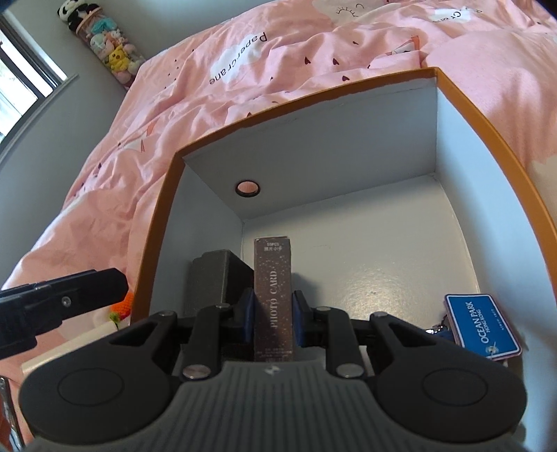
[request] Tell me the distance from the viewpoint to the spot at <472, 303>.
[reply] Roughly 128 millimeters from the viewpoint.
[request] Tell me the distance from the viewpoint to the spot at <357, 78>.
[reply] Roughly 293 millimeters from the viewpoint.
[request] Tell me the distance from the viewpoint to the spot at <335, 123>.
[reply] Roughly 179 millimeters from the viewpoint.
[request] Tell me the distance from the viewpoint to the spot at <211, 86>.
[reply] Roughly 506 millimeters from the viewpoint.
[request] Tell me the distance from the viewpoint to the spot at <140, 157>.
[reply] Roughly 399 millimeters from the viewpoint.
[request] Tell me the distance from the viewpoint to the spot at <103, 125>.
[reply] Roughly 1435 millimeters from the viewpoint.
